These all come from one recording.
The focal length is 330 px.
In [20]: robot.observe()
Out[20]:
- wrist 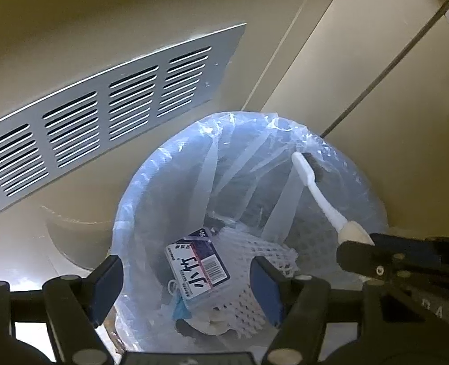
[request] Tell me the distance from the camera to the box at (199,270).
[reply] 327 mm
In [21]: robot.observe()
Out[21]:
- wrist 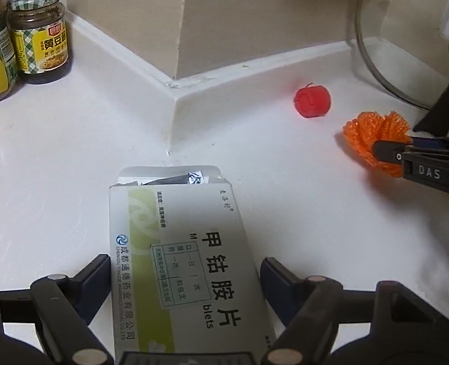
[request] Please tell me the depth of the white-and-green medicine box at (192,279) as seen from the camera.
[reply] 143 mm
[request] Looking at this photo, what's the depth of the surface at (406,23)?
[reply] 473 mm
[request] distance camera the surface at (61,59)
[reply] 314 mm
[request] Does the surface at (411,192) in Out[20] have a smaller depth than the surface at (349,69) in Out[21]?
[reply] yes
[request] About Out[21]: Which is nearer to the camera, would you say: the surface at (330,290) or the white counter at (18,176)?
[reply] the surface at (330,290)
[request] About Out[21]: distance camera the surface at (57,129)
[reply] 270 mm
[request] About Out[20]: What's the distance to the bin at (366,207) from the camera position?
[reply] 293 mm
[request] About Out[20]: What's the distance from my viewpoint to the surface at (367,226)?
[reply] 294 mm
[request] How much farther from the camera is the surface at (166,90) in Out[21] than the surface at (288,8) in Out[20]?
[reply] 44 mm
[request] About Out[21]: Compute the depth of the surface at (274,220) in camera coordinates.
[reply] 248 mm
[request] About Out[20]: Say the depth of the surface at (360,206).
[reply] 297 mm
